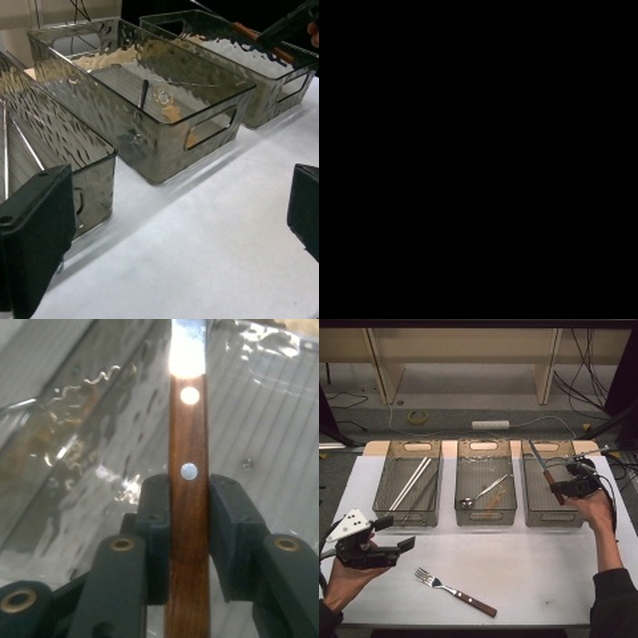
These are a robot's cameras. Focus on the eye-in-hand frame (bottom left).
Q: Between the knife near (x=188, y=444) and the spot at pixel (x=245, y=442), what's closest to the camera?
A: The knife near (x=188, y=444).
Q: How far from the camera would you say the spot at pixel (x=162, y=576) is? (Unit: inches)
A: 2.7 in.
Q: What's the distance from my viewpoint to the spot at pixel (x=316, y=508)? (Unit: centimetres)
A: 18.4 cm.
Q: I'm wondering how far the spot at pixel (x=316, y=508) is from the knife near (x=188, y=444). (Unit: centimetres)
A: 13.7 cm.
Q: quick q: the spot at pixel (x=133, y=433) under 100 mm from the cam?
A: No.
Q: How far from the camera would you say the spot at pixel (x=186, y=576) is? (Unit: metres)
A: 0.085 m.
